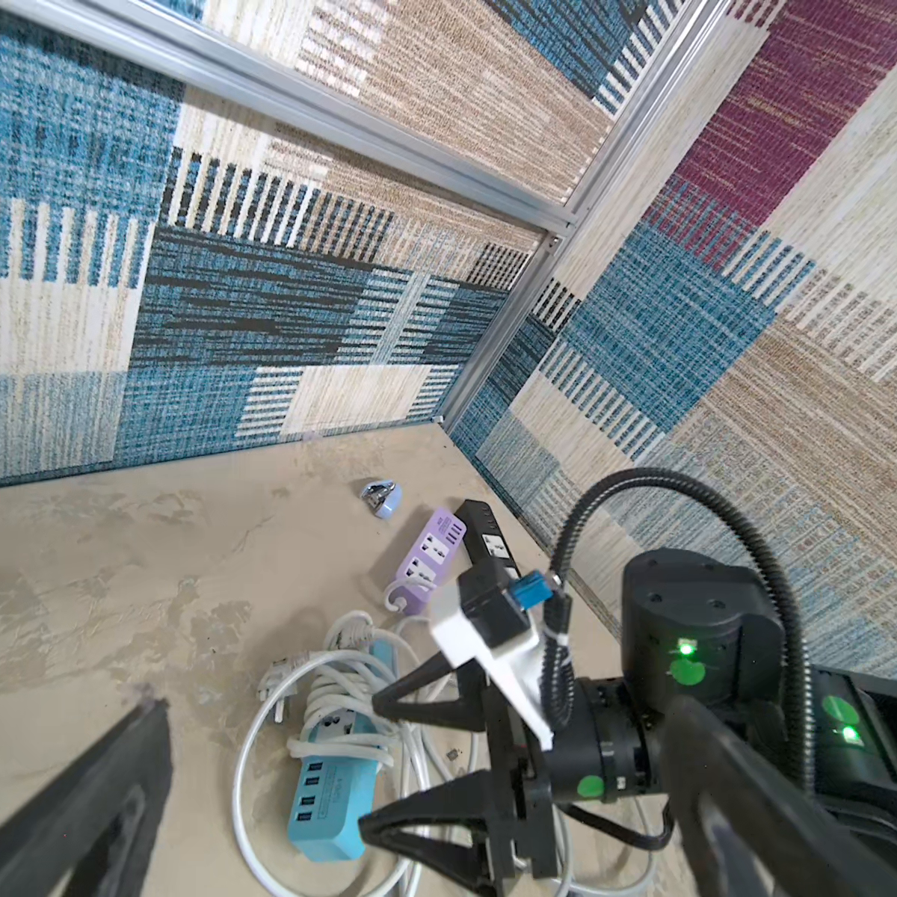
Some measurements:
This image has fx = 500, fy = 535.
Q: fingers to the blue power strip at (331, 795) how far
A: 0.336m.
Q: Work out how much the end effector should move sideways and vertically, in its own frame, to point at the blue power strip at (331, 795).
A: 0.064m to the left, 0.293m down.
